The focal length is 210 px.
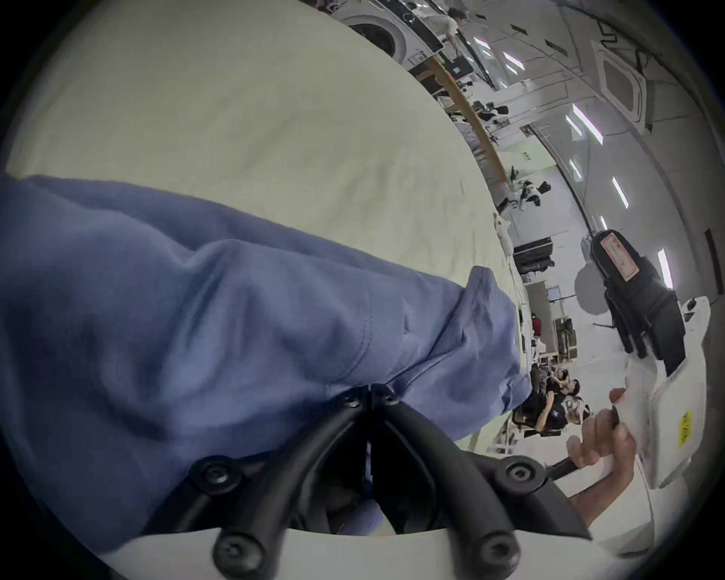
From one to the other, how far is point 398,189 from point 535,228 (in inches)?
197.56

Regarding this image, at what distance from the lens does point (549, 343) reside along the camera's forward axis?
2.351 m

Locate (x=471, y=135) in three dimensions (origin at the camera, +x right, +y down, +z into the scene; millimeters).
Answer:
(2190, -3132, 3234)

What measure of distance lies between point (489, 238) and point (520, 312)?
0.855 feet

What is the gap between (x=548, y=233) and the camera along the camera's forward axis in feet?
10.892

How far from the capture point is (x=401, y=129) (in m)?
0.214

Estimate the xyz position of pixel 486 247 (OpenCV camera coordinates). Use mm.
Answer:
(239, -83, 367)

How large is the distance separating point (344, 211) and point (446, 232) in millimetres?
158

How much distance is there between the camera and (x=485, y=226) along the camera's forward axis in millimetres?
416

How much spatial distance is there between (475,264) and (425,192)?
14.1cm

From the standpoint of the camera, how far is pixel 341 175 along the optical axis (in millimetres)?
123

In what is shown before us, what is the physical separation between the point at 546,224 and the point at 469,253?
4926 millimetres

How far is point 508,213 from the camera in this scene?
11.542 feet

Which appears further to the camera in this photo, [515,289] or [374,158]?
[515,289]

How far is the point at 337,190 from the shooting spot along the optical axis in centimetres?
11.8

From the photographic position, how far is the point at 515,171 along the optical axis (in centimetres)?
276.1

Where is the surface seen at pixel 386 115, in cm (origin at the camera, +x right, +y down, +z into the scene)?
(2.8, -20.3, 19.5)

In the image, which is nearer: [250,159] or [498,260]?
[250,159]

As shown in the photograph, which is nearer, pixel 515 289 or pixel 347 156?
pixel 347 156

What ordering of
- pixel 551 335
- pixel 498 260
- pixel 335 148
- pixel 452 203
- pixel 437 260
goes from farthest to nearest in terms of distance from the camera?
pixel 551 335 → pixel 498 260 → pixel 452 203 → pixel 437 260 → pixel 335 148

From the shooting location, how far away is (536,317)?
2.562 m

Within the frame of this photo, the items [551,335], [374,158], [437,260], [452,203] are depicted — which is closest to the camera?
[374,158]

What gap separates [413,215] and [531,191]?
419.3 cm
